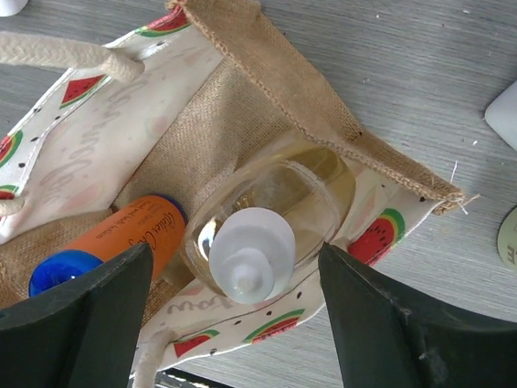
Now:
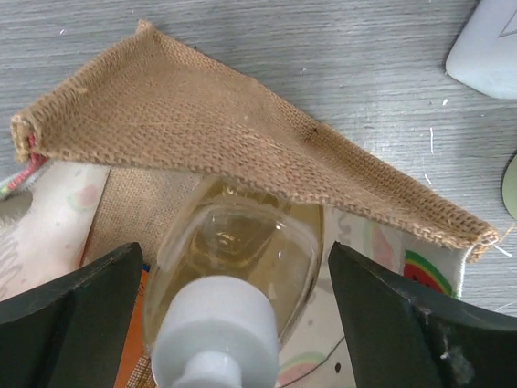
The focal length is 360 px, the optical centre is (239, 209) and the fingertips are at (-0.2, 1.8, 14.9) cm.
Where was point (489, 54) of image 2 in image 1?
out of view
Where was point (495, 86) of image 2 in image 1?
out of view
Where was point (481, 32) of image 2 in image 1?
out of view
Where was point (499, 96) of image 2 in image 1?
out of view
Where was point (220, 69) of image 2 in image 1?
[299, 58]
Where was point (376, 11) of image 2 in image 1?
[443, 50]
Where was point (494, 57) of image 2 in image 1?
out of view
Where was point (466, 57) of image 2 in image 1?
[504, 109]
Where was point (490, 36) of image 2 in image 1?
out of view
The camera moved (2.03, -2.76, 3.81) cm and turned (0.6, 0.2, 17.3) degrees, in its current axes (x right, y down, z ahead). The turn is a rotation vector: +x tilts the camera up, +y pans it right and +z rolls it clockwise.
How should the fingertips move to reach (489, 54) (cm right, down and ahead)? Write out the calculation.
In image 1: out of view, so can't triangulate
Estimated depth ≈ 17.9 cm
Right of the camera ≈ 12.6 cm
Down from the camera ≈ -7.8 cm
From the fingertips = (right, down, depth) - fingertips = (12.6, -7.8, 17.9) - (-0.2, 1.8, 14.9) = (12.8, -9.6, 3.0) cm
Would closing now pinch that exact spot? no
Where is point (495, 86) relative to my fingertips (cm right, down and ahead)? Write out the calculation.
In image 1: out of view, so can't triangulate
Estimated depth ≈ 19.6 cm
Right of the camera ≈ 14.1 cm
Down from the camera ≈ -6.8 cm
From the fingertips = (right, down, depth) - fingertips = (14.1, -6.8, 19.6) - (-0.2, 1.8, 14.9) = (14.3, -8.6, 4.7) cm
Would closing now pinch that exact spot? no
